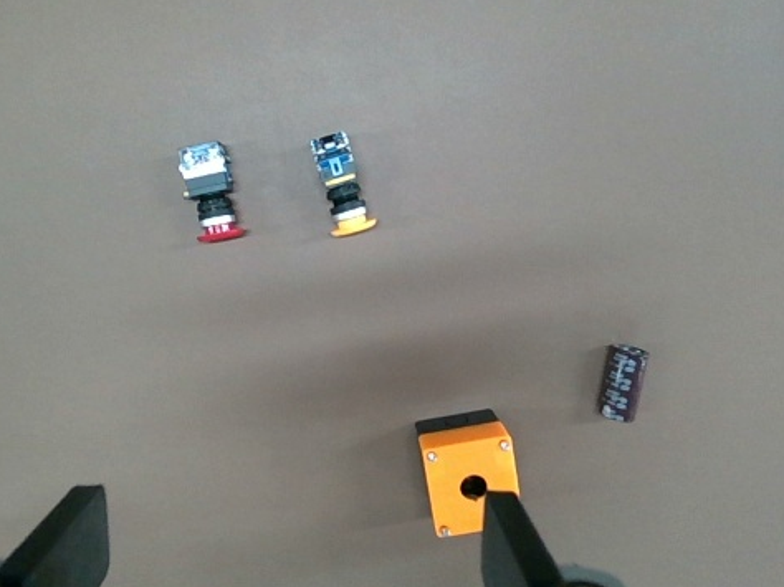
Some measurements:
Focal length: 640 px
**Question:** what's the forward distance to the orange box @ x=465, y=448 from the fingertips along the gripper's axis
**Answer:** 33.8cm

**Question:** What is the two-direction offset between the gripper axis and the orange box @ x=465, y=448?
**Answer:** Right by 11.2cm and down by 12.1cm

